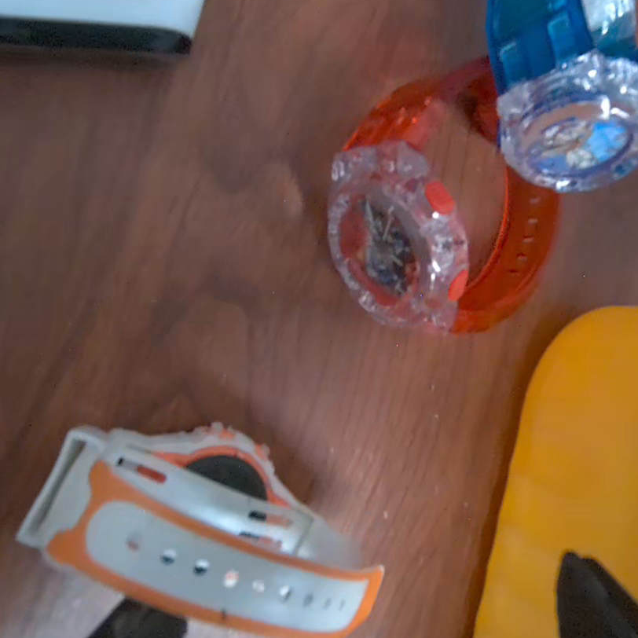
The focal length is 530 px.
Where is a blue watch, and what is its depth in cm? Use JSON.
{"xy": [581, 99], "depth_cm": 11.1}
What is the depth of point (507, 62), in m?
0.115
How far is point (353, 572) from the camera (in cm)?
10.6
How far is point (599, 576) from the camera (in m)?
0.084
